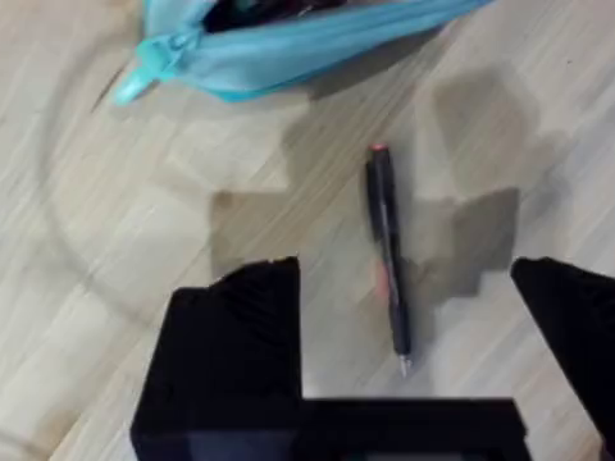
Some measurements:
[request] Work out how far pixel (x=3, y=42) is from the camera's viewpoint.
[A] 0.240 m
[B] 0.152 m
[reply] [A] 0.240 m
[request] Camera-to-bag at (x=279, y=46) range?
[A] 0.600 m
[B] 0.181 m
[C] 0.329 m
[reply] [B] 0.181 m
[request] Please tell me the depth of pixel (x=53, y=284) as seen from the camera.
[A] 0.164 m
[B] 0.268 m
[reply] [B] 0.268 m
